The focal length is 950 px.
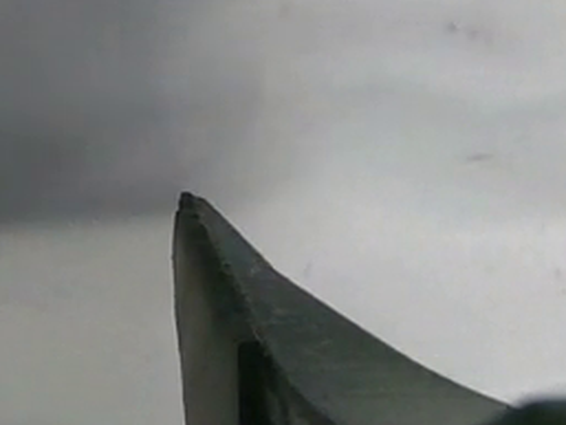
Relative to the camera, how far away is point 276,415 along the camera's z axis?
0.073 metres

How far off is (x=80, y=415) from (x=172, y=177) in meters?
0.048

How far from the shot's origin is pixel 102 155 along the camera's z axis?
5.97 inches

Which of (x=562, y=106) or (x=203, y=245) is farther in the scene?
(x=562, y=106)

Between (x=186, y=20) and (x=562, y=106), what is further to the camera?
(x=562, y=106)

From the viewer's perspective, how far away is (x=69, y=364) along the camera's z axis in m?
0.168

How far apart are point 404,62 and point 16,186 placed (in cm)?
7.2

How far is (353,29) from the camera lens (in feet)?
0.538

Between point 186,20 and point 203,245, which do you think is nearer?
point 203,245

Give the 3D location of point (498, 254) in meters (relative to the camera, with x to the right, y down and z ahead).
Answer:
(0.045, 0.008, 0.220)

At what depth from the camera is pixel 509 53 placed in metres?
0.184

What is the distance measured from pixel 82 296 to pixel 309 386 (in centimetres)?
9.3

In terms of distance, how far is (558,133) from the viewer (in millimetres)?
206

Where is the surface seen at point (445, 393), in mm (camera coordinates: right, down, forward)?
(12, 14, 81)

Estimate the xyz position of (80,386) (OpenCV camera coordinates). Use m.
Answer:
(-0.037, 0.031, 0.171)

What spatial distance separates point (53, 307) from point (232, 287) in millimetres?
68

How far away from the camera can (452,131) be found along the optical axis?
7.41 inches

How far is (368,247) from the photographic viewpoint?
0.195m

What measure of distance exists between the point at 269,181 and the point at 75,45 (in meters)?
0.048

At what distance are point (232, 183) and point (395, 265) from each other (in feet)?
0.156

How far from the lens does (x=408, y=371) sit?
0.287 ft

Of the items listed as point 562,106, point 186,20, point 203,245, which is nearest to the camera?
point 203,245

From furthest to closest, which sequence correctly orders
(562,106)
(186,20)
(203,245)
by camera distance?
(562,106) → (186,20) → (203,245)
